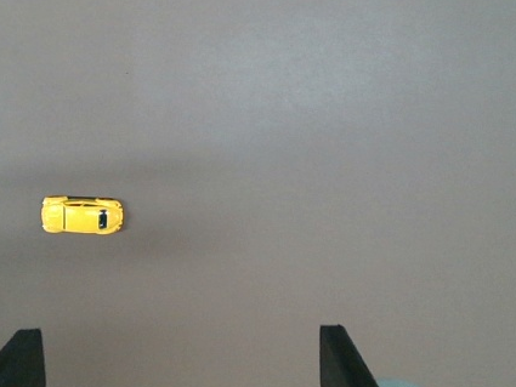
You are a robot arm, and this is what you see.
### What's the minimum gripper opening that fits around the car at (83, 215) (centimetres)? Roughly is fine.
4

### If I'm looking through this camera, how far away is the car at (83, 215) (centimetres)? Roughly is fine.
59

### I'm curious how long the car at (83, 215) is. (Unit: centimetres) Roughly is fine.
11

